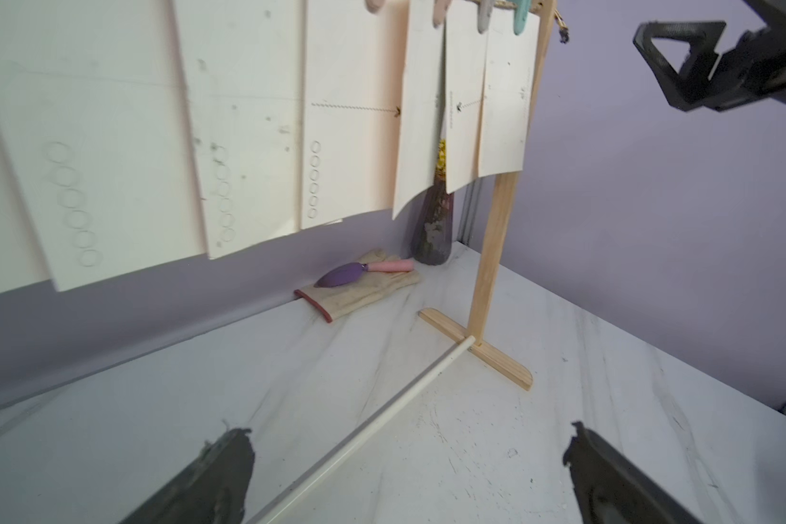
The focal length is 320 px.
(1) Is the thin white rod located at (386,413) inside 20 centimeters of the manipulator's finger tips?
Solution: no
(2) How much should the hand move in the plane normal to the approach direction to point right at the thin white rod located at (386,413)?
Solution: left 3.8 centimeters, down 25.9 centimeters
